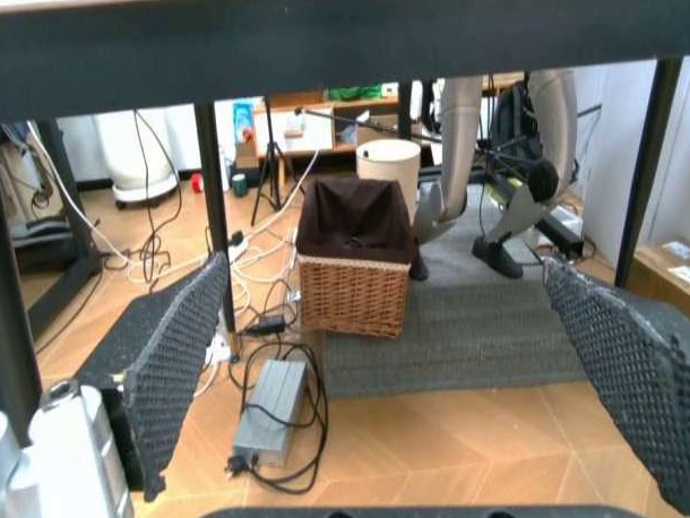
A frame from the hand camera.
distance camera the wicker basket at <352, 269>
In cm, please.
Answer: approx. 98.6 cm
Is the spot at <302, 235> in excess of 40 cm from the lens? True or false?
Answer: true
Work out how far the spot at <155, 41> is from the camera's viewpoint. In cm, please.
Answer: approx. 18.6 cm
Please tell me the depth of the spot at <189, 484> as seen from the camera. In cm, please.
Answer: approx. 90.2 cm
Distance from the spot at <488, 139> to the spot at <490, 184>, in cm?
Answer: approx. 45.6 cm
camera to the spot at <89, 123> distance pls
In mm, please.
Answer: approx. 2489 mm
